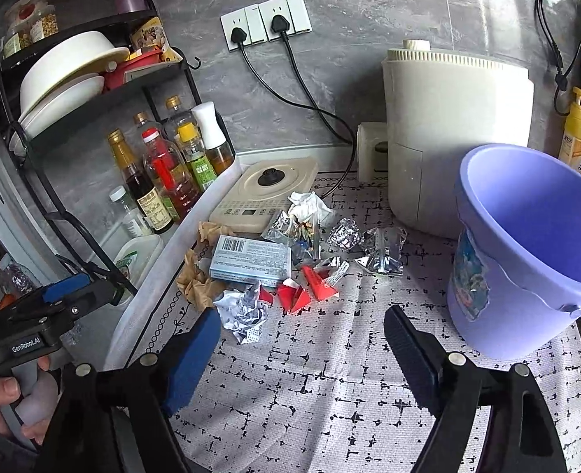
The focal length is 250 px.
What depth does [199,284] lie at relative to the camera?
12.64 inches

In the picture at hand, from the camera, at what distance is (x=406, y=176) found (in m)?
0.301

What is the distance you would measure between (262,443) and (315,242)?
0.264m

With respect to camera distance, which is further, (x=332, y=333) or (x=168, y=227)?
(x=168, y=227)

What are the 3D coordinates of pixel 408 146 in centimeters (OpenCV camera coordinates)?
(14.2, -10.9, 26.9)

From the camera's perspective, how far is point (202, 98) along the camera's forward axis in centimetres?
51.3

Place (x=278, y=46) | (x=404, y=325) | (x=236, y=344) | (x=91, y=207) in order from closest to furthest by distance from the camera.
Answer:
(x=404, y=325) < (x=236, y=344) < (x=278, y=46) < (x=91, y=207)

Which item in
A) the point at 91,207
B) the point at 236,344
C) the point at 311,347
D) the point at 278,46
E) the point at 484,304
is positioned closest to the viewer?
the point at 484,304

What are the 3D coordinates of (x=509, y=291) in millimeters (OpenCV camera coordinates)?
(150, 37, 122)

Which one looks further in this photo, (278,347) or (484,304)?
(278,347)

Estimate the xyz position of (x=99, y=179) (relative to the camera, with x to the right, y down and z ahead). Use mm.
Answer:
(-438, -131, 447)

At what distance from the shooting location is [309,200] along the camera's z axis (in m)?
0.366

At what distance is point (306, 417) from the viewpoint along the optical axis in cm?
20.6

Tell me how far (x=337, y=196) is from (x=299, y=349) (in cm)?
29.1

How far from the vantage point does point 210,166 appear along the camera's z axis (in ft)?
1.717

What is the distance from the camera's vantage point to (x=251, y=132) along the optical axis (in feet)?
1.819

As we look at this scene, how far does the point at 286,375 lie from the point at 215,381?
88 millimetres

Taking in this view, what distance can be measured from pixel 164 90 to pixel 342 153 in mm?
471

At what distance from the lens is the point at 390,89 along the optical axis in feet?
0.810

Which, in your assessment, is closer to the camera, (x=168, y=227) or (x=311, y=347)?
(x=311, y=347)

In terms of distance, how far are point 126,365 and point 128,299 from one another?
0.369 ft

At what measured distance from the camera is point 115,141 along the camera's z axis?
0.383 metres

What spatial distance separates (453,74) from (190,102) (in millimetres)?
554
